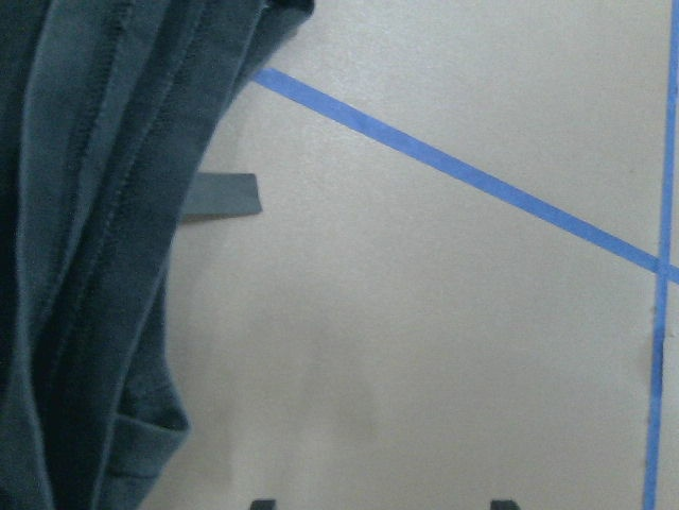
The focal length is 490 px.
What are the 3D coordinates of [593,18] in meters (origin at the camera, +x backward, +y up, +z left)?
(-0.308, 0.148, -0.159)

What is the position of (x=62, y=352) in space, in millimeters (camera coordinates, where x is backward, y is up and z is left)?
(-153, -31, 87)

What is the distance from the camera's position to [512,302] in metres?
0.24

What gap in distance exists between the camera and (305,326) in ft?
0.64

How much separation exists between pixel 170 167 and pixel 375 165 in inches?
3.49

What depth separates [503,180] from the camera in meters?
0.25

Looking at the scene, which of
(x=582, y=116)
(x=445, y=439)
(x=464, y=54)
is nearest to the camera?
(x=445, y=439)

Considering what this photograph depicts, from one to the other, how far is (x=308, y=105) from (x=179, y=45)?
5.5cm

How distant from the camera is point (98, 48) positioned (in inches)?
6.78

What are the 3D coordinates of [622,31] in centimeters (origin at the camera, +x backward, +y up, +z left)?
(-31.9, 14.5, -18.4)

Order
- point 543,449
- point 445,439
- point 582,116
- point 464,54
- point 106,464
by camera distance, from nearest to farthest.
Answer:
point 106,464 → point 445,439 → point 543,449 → point 464,54 → point 582,116

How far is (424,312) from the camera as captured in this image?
0.715 ft

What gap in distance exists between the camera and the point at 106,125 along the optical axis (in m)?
0.17

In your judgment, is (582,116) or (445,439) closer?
(445,439)

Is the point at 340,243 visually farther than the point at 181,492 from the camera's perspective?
Yes

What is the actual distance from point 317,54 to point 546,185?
139mm

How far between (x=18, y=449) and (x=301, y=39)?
0.605 feet

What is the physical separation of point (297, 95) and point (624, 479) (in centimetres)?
25.0

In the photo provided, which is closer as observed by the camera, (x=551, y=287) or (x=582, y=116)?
(x=551, y=287)

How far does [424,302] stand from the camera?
0.22 meters

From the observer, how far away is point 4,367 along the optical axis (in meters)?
0.14

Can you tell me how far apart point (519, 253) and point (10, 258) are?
0.21 m

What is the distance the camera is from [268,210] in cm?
19.5
